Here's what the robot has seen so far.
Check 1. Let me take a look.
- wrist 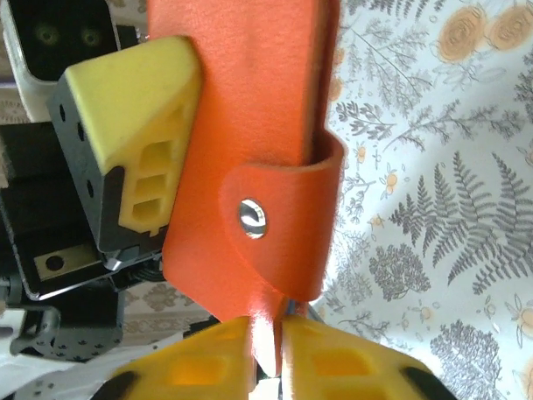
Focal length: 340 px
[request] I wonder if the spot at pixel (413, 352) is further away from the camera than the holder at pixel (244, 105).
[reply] Yep
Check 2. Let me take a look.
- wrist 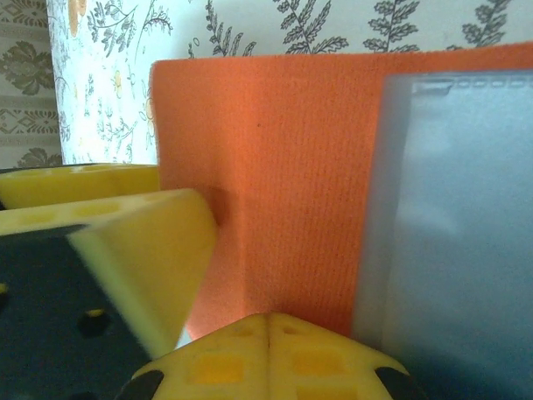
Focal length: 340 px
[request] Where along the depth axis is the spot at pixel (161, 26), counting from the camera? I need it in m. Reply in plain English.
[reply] In camera coordinates, the spot at pixel (161, 26) has a depth of 0.155 m.
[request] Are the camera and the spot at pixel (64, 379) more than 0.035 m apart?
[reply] Yep
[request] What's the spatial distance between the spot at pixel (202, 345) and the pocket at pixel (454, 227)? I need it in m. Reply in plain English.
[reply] Measured point to point, the spot at pixel (202, 345) and the pocket at pixel (454, 227) are 0.055 m apart.
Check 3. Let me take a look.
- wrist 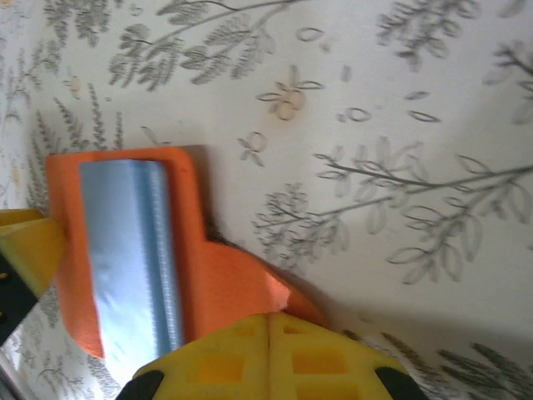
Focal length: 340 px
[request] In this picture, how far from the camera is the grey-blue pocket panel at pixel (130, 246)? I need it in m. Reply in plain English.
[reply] From the viewpoint of this photo, the grey-blue pocket panel at pixel (130, 246) is 0.120 m away.
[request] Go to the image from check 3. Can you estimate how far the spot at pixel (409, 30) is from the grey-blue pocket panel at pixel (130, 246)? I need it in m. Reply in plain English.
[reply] The distance separating the grey-blue pocket panel at pixel (130, 246) and the spot at pixel (409, 30) is roughly 0.105 m.
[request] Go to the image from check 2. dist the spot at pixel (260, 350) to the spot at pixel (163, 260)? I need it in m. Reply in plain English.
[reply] Taking depth into account, the spot at pixel (260, 350) and the spot at pixel (163, 260) are 0.028 m apart.
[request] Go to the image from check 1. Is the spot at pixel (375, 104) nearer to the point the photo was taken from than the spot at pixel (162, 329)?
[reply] Yep
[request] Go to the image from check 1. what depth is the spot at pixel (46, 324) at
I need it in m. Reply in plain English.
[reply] The spot at pixel (46, 324) has a depth from the camera of 0.225 m.
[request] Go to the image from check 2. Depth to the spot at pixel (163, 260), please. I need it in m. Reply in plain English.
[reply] The spot at pixel (163, 260) has a depth from the camera of 0.075 m.
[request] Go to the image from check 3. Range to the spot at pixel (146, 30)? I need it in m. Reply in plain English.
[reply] Relative to the camera, the spot at pixel (146, 30) sits at a depth of 0.123 m.
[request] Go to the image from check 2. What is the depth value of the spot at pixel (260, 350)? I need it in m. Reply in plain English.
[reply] Seen from the camera, the spot at pixel (260, 350) lies at a depth of 0.070 m.
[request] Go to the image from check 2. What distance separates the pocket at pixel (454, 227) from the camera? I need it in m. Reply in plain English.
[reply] The pocket at pixel (454, 227) appears at a camera distance of 0.054 m.
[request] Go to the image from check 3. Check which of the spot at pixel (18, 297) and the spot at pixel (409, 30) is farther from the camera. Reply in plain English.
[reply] Comparing the spot at pixel (18, 297) with the spot at pixel (409, 30), the object at greater depth is the spot at pixel (18, 297).
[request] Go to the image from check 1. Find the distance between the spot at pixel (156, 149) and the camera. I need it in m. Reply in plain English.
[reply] The scene depth at the spot at pixel (156, 149) is 0.097 m.
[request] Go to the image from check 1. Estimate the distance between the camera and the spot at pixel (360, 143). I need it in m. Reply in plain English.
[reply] The spot at pixel (360, 143) appears at a camera distance of 0.375 m.
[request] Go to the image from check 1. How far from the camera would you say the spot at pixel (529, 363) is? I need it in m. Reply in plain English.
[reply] The z-distance from the camera to the spot at pixel (529, 363) is 0.208 m.
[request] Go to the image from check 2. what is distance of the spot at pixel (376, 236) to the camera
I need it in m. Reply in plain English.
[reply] The spot at pixel (376, 236) is at a depth of 0.067 m.
